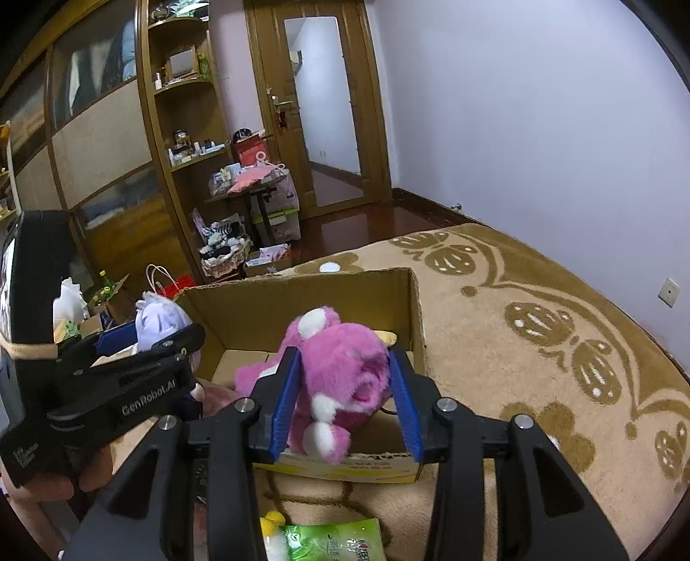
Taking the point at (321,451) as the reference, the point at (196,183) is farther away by 1155 mm.
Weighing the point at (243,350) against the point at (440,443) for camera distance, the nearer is the point at (440,443).
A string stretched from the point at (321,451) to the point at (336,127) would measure 2128 mm.
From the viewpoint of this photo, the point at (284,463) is 152 mm away.
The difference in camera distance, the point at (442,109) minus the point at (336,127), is -520 mm.
